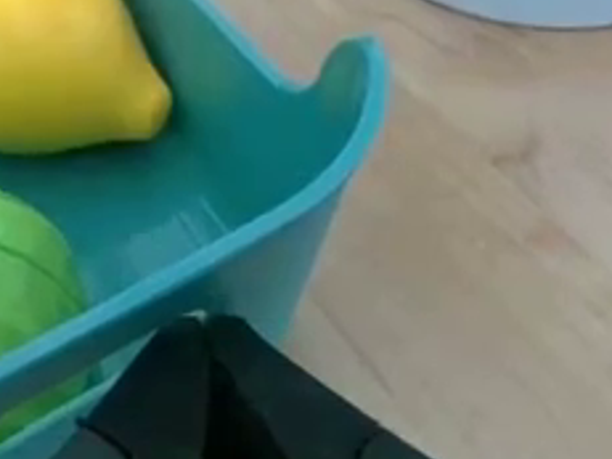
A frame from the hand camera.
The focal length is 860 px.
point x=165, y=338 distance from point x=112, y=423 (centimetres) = 2
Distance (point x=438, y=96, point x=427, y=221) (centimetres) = 3
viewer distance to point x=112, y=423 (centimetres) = 7
